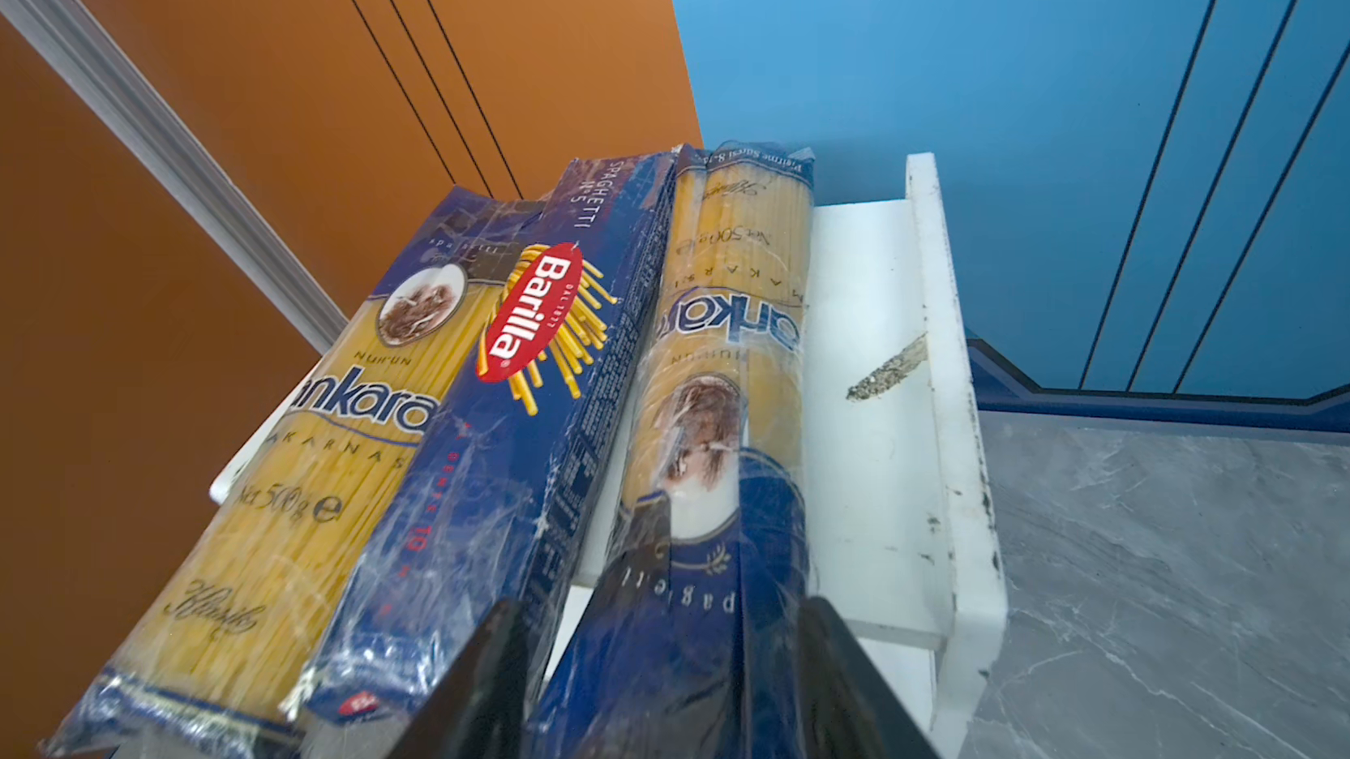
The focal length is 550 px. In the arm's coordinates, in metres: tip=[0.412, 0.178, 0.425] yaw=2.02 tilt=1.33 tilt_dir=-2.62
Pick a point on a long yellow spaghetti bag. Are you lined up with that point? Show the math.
Long yellow spaghetti bag: at (209, 661)
Going straight down, the gripper lands at: (717, 700)
Gap right in the image ≈ -0.161 m
Gap up in the image ≈ 0.022 m
Image right, in the arm's axes = (cos(yaw), sin(yaw)) = (cos(2.02), sin(2.02)) = (-0.434, 0.901)
Image up, in the arm's axes = (-sin(yaw), cos(yaw)) = (-0.901, -0.434)
Move = gap right × image right + gap up × image up = -0.161 × (-0.434, 0.901) + 0.022 × (-0.901, -0.434) = (0.050, -0.155) m
Goal = tip + move = (0.412, 0.178) + (0.050, -0.155) = (0.462, 0.023) m
Distance to move = √(0.050² + (-0.155)²) = 0.163 m
Lined up (within 0.02 m)? 0.163 ≥ 0.02, so no
